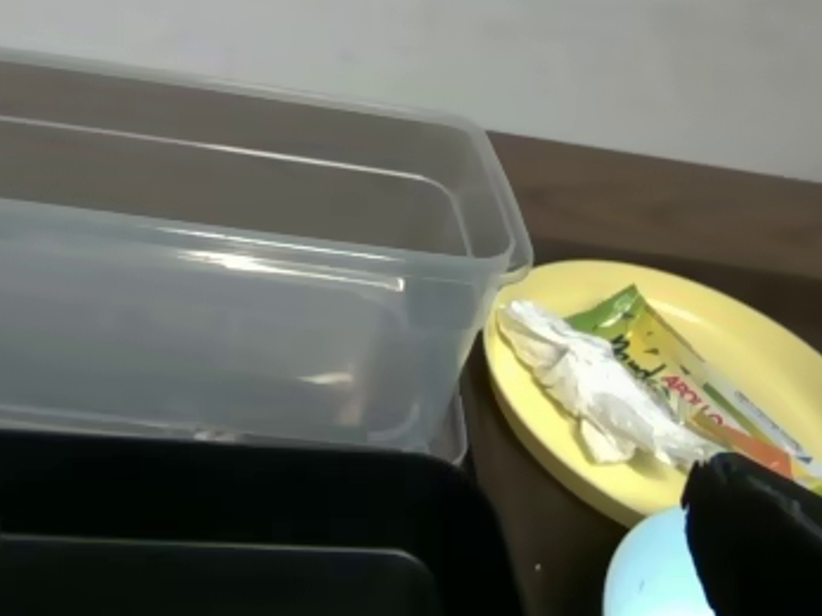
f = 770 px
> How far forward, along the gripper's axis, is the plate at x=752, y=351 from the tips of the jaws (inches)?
10.2 inches.
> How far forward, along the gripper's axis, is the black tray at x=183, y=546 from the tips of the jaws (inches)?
4.6 inches.
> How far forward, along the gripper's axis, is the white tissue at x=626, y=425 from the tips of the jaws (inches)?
7.0 inches.
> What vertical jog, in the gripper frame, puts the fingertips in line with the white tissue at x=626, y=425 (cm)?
Down by 14.2 centimeters.
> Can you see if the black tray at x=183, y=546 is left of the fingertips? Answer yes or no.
Yes.
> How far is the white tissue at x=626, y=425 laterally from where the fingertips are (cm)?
Right by 12.1 centimeters.
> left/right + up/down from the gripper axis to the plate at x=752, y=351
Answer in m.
Right by 0.218 meters, down by 0.163 meters.
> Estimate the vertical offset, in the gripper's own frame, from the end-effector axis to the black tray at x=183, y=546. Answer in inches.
Down by 5.6 inches.
